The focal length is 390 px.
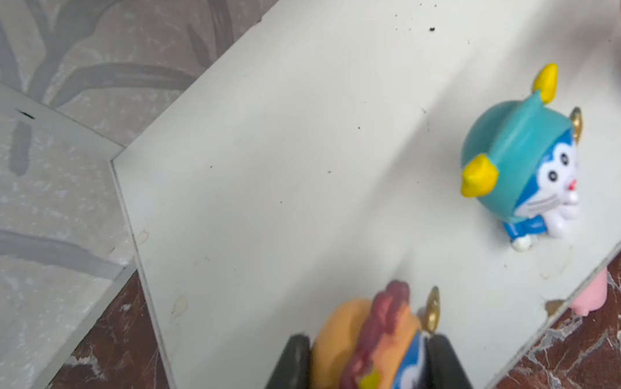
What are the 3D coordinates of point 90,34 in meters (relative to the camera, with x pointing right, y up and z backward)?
(-0.186, 0.132, -0.355)

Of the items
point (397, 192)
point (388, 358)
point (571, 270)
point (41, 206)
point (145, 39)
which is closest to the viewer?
point (388, 358)

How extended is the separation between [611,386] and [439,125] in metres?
0.192

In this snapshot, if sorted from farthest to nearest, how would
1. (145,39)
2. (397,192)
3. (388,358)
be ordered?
(145,39) > (397,192) > (388,358)

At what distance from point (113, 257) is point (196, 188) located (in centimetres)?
32.7

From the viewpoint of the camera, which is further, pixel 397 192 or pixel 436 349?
pixel 397 192

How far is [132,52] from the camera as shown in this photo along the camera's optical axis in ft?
1.247

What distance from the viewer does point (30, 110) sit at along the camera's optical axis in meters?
0.203

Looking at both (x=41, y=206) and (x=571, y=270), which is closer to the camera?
(x=571, y=270)

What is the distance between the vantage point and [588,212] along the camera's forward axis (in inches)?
4.14

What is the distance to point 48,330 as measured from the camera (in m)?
0.475

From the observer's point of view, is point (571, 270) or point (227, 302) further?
point (227, 302)

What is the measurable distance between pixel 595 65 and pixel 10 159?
43.1 cm

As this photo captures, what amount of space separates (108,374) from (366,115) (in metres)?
0.377

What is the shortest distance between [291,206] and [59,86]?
30.2cm

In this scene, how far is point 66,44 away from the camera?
0.349 metres

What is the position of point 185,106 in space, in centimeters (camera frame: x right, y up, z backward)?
(-6.6, 4.7, -22.3)

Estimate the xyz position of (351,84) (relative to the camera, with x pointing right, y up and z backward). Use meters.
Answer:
(0.019, 0.046, -0.168)

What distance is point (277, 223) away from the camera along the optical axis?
16.3cm

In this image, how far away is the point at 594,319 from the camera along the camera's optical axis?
0.225 m

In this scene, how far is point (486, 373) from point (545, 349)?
16.6cm

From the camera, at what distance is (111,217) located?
451mm

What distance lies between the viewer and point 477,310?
0.114 m
